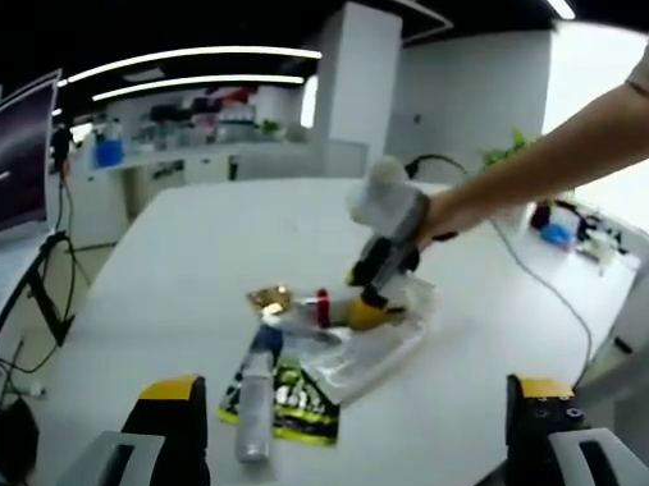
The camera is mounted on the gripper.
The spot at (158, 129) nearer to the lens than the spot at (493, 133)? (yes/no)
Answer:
no
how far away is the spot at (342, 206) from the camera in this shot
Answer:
Close to 83.5 cm.
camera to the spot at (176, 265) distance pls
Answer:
That's 45.0 cm.
